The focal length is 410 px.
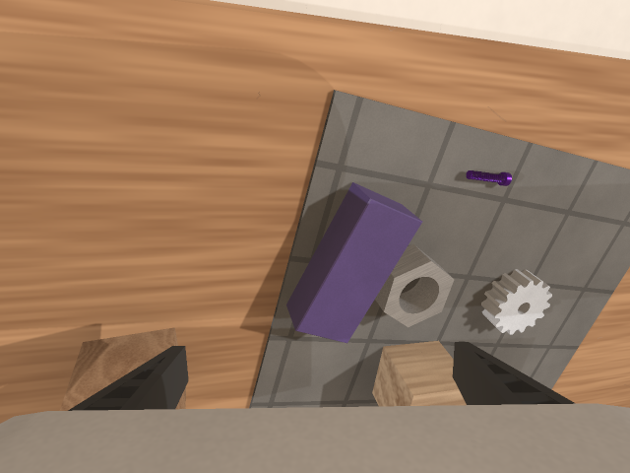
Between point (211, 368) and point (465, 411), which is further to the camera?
point (211, 368)

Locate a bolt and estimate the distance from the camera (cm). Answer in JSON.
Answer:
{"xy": [490, 176], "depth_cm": 22.3}

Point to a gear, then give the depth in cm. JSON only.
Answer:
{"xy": [516, 302], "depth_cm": 26.1}

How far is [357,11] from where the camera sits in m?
0.772

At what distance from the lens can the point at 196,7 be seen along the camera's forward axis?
15.9 cm

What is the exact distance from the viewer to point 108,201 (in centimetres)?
18.3

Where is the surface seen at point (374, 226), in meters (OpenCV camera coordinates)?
(0.029, -0.005, 0.194)

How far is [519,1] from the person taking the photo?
84.7 cm

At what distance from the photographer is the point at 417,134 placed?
0.676 ft

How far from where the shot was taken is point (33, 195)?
0.173 m

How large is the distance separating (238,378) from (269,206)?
0.115 m

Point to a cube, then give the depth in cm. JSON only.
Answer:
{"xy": [416, 376], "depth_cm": 24.6}

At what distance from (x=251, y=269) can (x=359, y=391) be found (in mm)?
128

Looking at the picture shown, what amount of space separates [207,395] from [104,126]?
0.166 m

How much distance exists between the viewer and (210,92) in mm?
174

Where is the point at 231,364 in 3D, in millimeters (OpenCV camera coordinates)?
(-50, 77, 244)

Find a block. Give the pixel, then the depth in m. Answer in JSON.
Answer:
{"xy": [351, 264], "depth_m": 0.201}

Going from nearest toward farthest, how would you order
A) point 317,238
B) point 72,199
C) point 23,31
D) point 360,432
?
point 360,432 → point 23,31 → point 72,199 → point 317,238

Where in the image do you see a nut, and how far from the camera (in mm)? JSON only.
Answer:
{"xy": [420, 295], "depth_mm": 244}

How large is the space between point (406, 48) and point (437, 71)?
2.1 cm

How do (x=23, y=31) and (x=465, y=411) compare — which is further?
(x=23, y=31)

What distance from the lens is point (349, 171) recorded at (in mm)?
205
